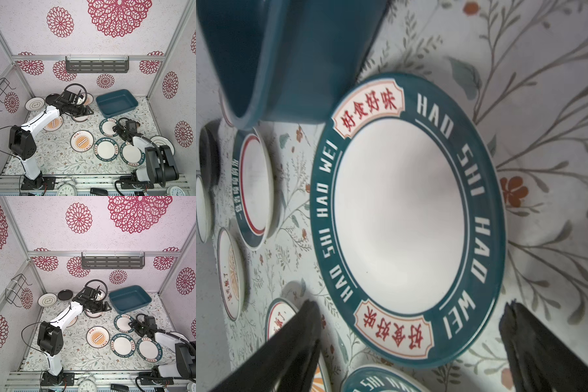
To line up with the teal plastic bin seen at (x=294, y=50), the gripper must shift left.
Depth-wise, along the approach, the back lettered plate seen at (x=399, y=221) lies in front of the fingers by seventy-six millimetres.
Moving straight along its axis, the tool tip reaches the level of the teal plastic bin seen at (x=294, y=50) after eighty-eight millimetres.
